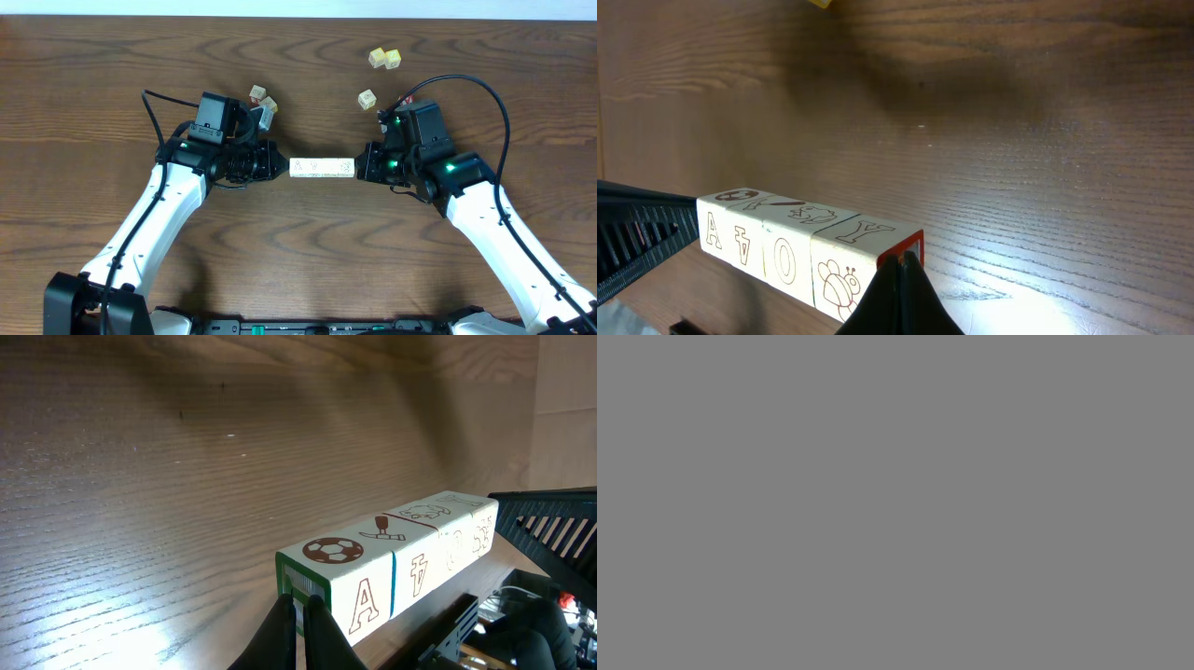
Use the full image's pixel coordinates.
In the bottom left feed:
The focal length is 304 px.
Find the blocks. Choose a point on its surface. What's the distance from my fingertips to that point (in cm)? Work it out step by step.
Where the fingertips would meet: pixel (297, 610), depth ≈ 9.5 cm
Blocks: pixel (401, 567), depth ≈ 11.0 cm
Ahead = object depth − fingertip depth = 11.0 − 9.5 = 1.5 cm
Right of the fingertips ≈ 3.8 cm
Down from the fingertips ≈ -1.0 cm
Total distance = √(ahead² + right² + down²) = √(1.5² + 3.8² + (-1.0)²) = 4.2 cm
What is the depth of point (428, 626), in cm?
48.4
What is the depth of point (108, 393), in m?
0.17
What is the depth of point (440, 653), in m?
0.45
